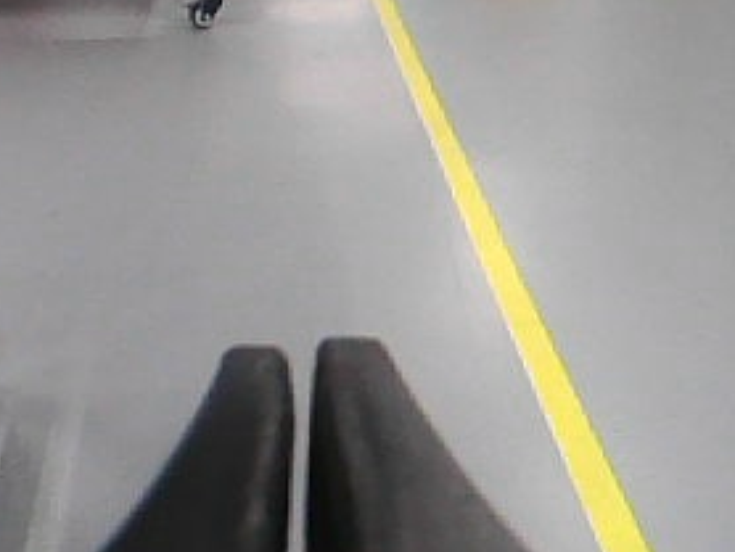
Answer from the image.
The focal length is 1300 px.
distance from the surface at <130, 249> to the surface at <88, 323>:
0.25 metres.
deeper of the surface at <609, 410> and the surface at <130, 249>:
The surface at <130, 249>.
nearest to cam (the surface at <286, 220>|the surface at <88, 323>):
The surface at <88, 323>.
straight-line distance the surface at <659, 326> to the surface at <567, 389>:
0.25 metres.
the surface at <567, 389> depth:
1.87 metres.
